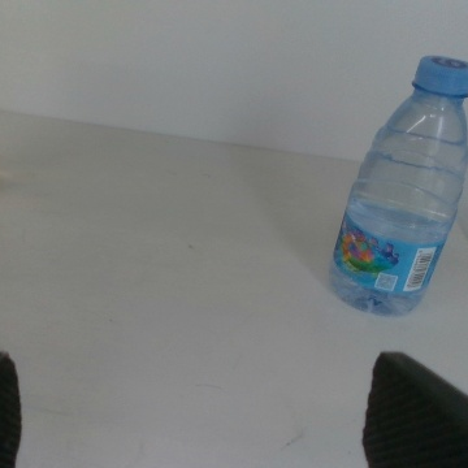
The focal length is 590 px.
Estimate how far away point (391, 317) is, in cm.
40.3
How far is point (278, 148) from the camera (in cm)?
63.6
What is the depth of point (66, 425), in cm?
30.0
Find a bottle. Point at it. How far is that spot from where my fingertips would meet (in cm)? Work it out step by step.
Where the fingertips would meet: pixel (198, 391), depth: about 11.9 cm
Bottle: pixel (404, 195), depth: about 35.8 cm
Ahead = object depth - fingertip depth = 35.8 - 11.9 = 23.9 cm
Right of the fingertips: about 13.8 cm
Down from the fingertips: about -5.5 cm
Distance = sqrt(ahead^2 + right^2 + down^2) = sqrt(23.9^2 + 13.8^2 + (-5.5)^2) = 28.1 cm
